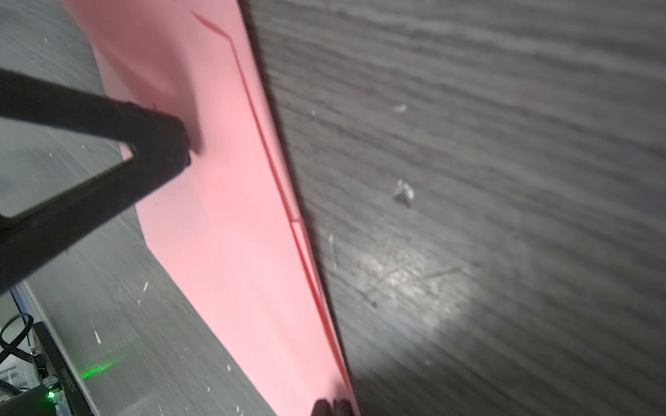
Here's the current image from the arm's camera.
| depth gap the point at column 40, row 214 vs the point at column 426, row 100 (m) | 0.028 |
| far object the point at column 214, row 265 vs the point at column 491, row 326 | point at column 214, row 265 |
| estimated 3D distance, the point at column 411, row 183 to the point at column 282, row 87 (m) | 0.039 |
| lens-to-point at column 282, row 87 distance (m) | 0.082 |
| the point at column 374, row 0 camera range (m) | 0.064 |
| camera-to-point at column 411, row 183 distance (m) | 0.067 |
